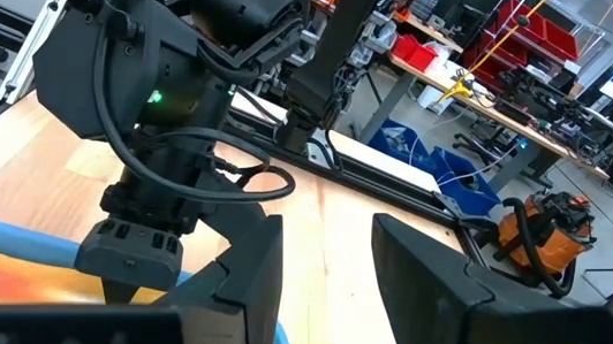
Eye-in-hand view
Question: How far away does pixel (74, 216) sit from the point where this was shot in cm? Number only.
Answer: 35.7

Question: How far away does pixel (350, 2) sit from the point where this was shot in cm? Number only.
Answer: 45.6

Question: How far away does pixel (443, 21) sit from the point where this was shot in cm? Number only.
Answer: 446.0

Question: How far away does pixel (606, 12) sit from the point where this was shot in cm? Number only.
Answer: 464.5

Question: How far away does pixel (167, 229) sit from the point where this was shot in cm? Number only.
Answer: 23.9

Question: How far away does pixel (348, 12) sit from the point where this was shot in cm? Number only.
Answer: 46.3

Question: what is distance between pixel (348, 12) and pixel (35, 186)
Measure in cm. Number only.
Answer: 40.2

